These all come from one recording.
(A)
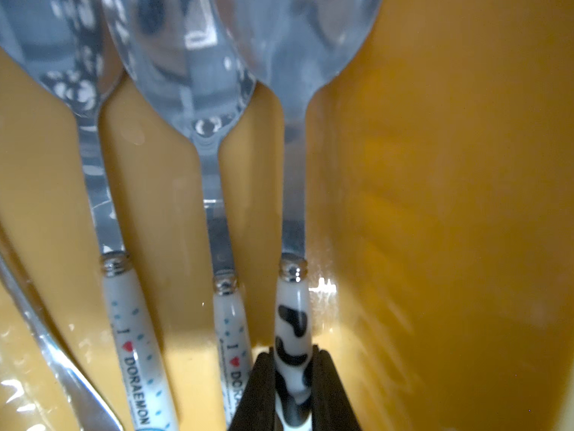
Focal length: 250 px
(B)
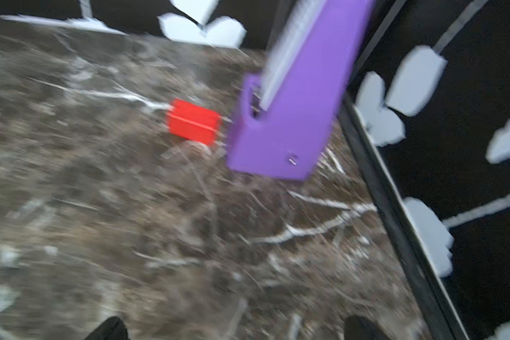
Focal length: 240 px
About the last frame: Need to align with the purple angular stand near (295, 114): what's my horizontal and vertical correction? right 59 millimeters, up 40 millimeters
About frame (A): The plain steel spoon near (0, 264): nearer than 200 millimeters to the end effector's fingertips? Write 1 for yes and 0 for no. 1
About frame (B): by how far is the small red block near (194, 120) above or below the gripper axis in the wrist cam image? up 24 millimeters
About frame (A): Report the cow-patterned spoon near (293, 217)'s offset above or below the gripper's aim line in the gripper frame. up 54 millimeters
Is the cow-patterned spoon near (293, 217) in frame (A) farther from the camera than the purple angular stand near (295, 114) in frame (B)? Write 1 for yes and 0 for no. 0
